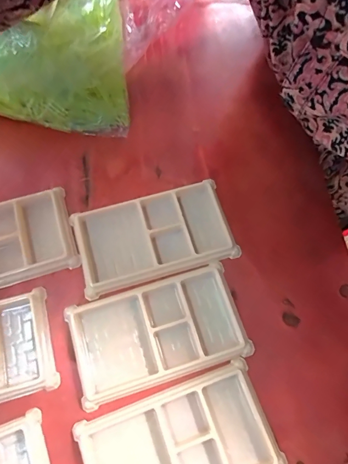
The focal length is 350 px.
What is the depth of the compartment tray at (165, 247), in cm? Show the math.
Endpoints: (80, 258), (224, 215)
Real size ≈ 13.5 cm
Size in the image = √((224 − 80)² + (258 − 215)²) = 150 px
Depth = focal length × real size / size in the image = 350 × 13.5 / 150 = 31.5 cm
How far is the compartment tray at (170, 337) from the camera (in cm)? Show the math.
Endpoints: (75, 360), (234, 305)
Real size ≈ 13.7 cm
Size in the image = √((234 − 75)² + (360 − 305)²) = 168 px
Depth = focal length × real size / size in the image = 350 × 13.7 / 168 = 28.5 cm
